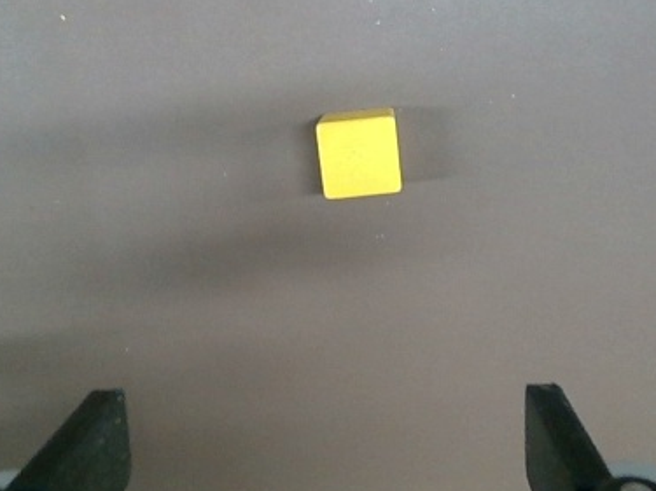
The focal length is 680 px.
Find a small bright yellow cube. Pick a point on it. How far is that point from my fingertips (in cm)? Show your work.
Where the fingertips would meet: at (327, 399), depth ≈ 16.4 cm
Small bright yellow cube: at (357, 142), depth ≈ 44.0 cm
Forward = object depth - fingertip depth = 44.0 - 16.4 = 27.6 cm
Right of the fingertips ≈ 0.2 cm
Down from the fingertips ≈ -6.7 cm
Straight-line distance = √(forward² + right² + down²) = √(27.6² + 0.2² + (-6.7)²) = 28.4 cm
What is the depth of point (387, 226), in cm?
48.6
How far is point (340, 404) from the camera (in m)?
0.514
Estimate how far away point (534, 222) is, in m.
0.483
